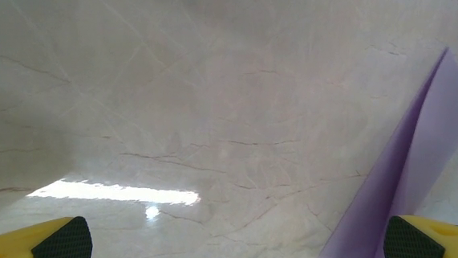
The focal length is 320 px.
In which direction and by how much should the end effector translate sideways to align with the paper near column 445, row 108 (m)? A rough figure will do. right: 0.17
Still short of the paper near column 445, row 108 after the jaws advance 0.2 metres straight ahead? No.
